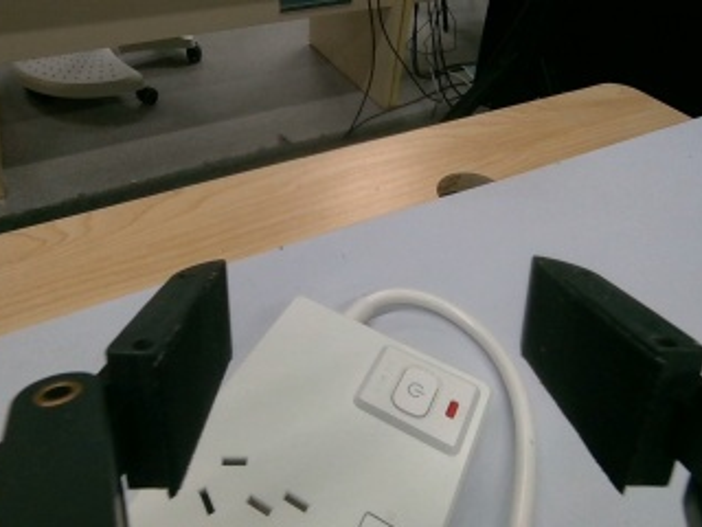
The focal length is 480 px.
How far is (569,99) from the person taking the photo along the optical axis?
16.77 inches

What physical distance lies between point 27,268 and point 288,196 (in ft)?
0.515

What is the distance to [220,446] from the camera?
15.2 cm

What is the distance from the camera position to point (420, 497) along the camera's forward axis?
14.7 cm

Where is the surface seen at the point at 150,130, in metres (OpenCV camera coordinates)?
(-0.623, -0.411, 1.441)

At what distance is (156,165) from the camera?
132.5cm

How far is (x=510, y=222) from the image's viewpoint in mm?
278

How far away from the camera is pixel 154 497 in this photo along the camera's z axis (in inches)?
5.50

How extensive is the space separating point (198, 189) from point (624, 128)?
0.342 m

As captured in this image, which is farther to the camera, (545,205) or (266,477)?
(545,205)

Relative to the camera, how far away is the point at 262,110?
1.560 meters

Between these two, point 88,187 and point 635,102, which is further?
point 88,187

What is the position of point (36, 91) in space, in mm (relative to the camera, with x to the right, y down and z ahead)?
(-992, -543, 1440)

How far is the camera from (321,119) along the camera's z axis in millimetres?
1545

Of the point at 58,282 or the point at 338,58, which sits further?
the point at 338,58

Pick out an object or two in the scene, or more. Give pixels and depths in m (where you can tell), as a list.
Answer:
- power button [413,391]: 0.169 m
- white cable [474,330]

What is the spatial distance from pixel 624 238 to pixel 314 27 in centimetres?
182.6

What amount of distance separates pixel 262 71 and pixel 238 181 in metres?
1.600
